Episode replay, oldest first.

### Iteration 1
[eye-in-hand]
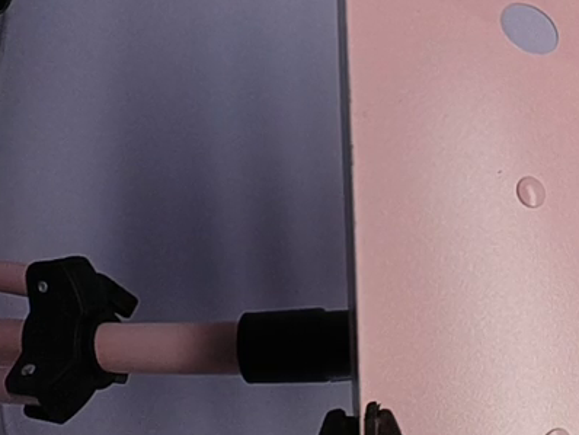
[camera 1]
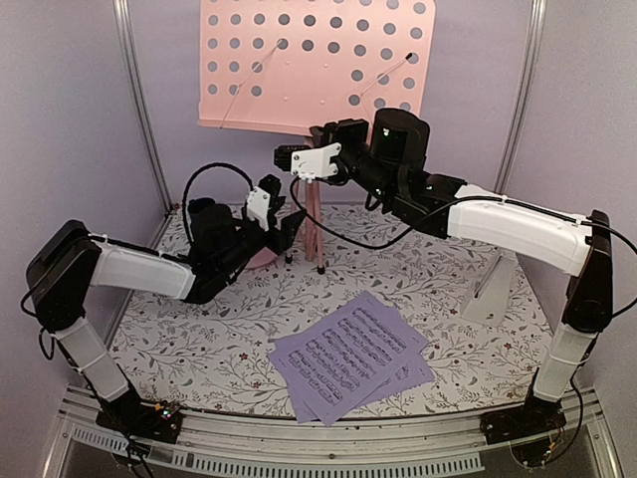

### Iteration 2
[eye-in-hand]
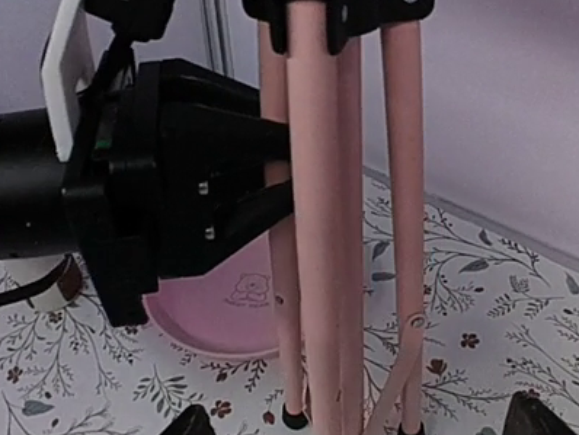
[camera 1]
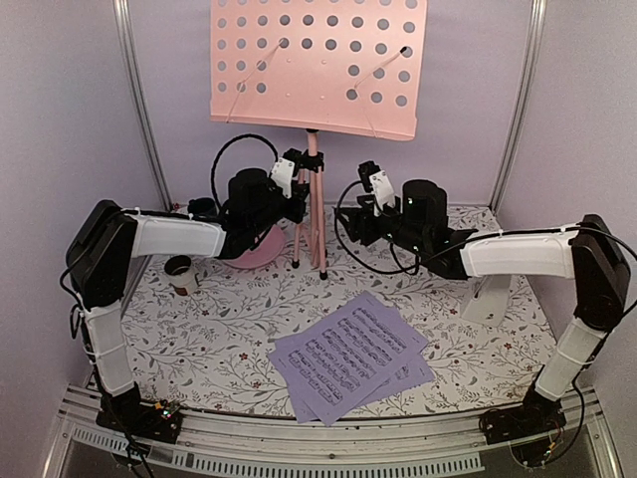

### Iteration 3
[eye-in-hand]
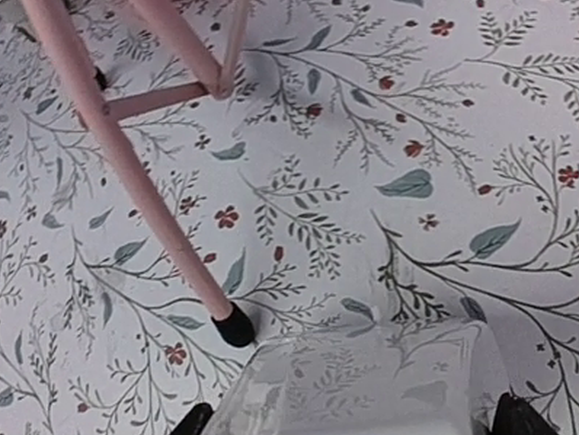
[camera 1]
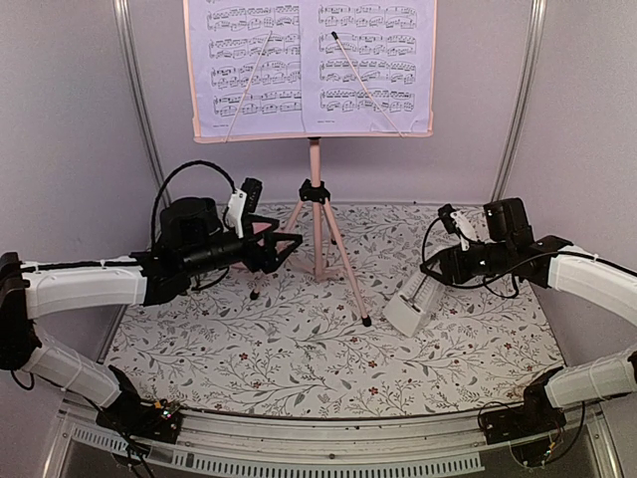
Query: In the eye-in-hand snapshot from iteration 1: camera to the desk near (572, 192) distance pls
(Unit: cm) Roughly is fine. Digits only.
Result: 12
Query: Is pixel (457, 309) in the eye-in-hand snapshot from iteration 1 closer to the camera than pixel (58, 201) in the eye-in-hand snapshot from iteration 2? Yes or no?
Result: Yes.
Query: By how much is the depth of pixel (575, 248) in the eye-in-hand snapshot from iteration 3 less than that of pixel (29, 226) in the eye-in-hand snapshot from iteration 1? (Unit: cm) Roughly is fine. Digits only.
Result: 31
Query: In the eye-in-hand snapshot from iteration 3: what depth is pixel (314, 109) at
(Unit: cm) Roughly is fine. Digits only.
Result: 34
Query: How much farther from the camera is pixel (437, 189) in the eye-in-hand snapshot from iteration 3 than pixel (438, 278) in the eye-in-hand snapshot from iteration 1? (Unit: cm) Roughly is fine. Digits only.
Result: 17
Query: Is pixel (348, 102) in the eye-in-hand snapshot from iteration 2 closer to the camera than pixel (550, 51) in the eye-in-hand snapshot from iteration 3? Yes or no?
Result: Yes.
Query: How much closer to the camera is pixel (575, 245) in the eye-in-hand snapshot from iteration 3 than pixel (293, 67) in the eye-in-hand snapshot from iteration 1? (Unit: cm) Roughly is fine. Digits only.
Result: 31
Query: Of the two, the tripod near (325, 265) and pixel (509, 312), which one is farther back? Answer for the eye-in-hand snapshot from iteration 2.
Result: pixel (509, 312)
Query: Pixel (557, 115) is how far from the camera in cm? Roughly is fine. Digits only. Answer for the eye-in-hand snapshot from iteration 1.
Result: 12
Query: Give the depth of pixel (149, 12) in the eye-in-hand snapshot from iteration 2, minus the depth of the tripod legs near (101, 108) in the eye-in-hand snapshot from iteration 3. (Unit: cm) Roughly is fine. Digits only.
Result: -7
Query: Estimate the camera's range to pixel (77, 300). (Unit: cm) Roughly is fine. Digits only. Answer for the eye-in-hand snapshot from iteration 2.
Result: 48
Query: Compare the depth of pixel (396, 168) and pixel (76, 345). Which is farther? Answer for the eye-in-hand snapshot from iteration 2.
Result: pixel (76, 345)
